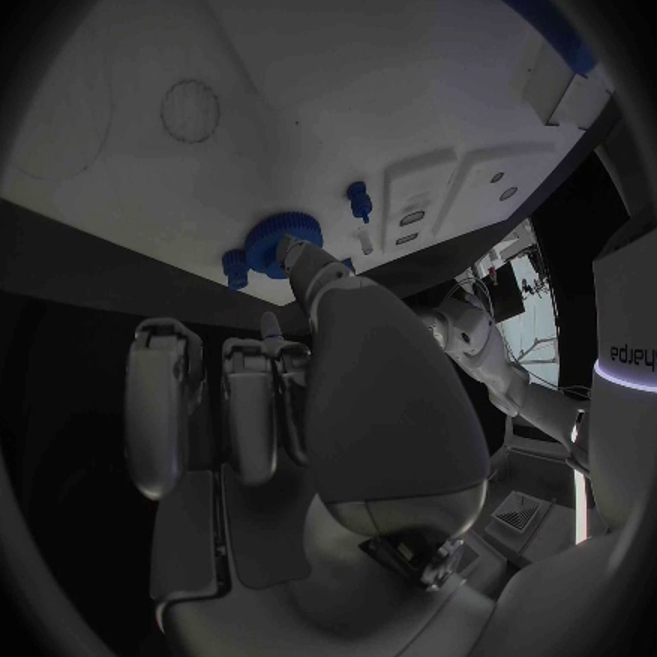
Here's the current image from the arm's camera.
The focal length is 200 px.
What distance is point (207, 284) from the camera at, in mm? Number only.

167

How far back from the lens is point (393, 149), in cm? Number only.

9.6

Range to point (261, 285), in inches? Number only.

8.5

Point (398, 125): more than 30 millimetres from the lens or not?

Yes.

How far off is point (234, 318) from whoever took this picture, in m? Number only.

0.286

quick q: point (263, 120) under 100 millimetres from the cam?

Yes.

